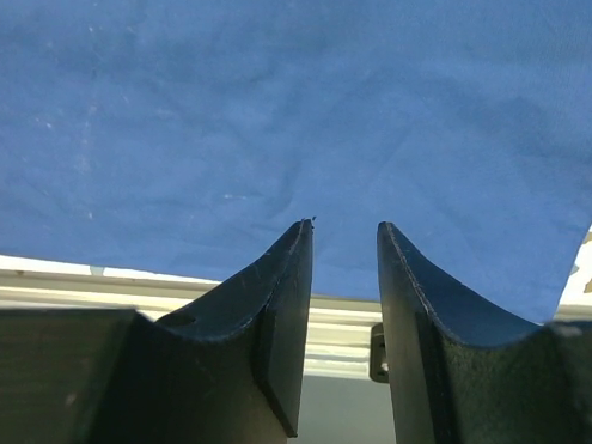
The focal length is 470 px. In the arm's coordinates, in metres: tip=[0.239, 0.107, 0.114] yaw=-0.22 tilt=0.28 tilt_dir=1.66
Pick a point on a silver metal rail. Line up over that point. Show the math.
Silver metal rail: pixel (75, 283)
Going straight down, the gripper lands at: (363, 98)
Gap right in the picture ≈ -0.215 m
Gap up in the picture ≈ -0.167 m
Picture right, in the arm's axes = (cos(yaw), sin(yaw)) = (cos(-0.22), sin(-0.22)) = (0.976, -0.218)
Picture up, in the arm's axes = (-sin(yaw), cos(yaw)) = (0.218, 0.976)
Move = gap right * picture right + gap up * picture up = -0.215 * (0.976, -0.218) + (-0.167) * (0.218, 0.976) = (-0.246, -0.116) m
New position = tip + move = (0.239, 0.107) + (-0.246, -0.116) = (-0.007, -0.009) m
Distance to move = sqrt((-0.246)^2 + (-0.116)^2) = 0.272 m
Lined up before moving (within 0.02 m)? 0.272 >= 0.02, so no
